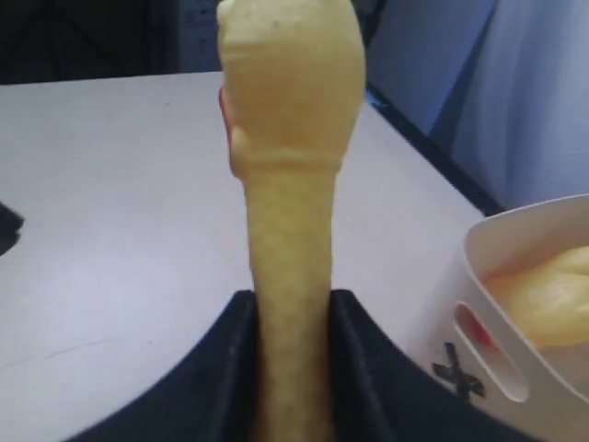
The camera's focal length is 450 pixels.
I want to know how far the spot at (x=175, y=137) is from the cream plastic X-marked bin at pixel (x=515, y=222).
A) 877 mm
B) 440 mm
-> B
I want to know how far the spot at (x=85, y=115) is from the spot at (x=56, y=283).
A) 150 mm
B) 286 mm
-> B
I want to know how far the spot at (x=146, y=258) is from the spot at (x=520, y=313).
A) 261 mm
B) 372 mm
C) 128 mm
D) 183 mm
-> B
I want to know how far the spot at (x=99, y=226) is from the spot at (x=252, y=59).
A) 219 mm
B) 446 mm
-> B
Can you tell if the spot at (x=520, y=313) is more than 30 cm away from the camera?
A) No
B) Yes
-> B
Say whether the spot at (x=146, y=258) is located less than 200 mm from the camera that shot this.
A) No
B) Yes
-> A
